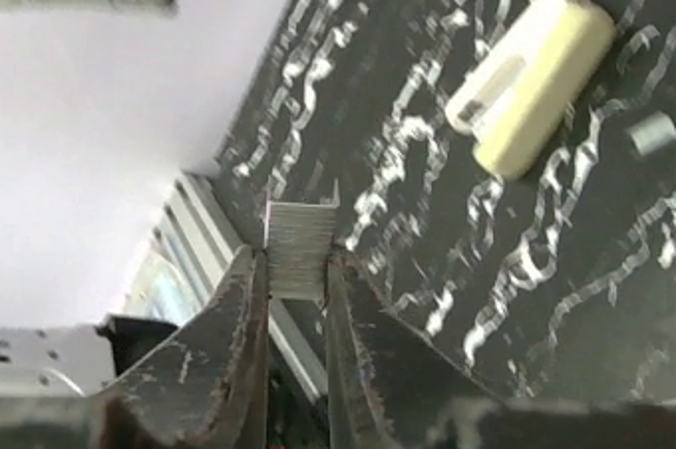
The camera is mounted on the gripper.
How much length does the stapler located at column 543, row 84 have? Measure in centimeters. Answer in a sentence.
A ruler laid along the stapler located at column 543, row 84 would read about 10.2 centimeters.
What would you say the width of the stapler located at column 543, row 84 is? Measure in centimeters. Answer in a sentence.
The stapler located at column 543, row 84 is roughly 5.4 centimeters across.
Where along the depth axis is the stapler located at column 543, row 84, counting from the camera? Measure in centimeters. Answer in a sentence.
The depth of the stapler located at column 543, row 84 is 41.3 centimeters.
